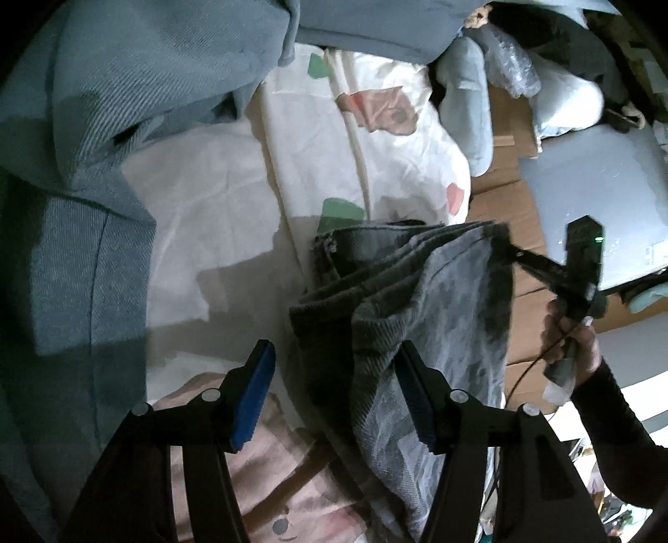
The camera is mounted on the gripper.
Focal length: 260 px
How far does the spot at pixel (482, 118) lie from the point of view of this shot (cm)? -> 32.0
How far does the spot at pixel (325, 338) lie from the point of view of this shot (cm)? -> 12.3
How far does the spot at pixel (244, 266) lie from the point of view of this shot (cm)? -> 12.4
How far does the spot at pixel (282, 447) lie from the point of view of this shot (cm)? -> 10.6
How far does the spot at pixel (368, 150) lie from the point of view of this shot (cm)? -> 24.7
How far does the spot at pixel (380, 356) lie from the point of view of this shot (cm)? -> 9.7
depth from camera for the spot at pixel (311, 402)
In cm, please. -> 13.0
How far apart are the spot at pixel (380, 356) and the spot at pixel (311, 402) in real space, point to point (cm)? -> 5.9
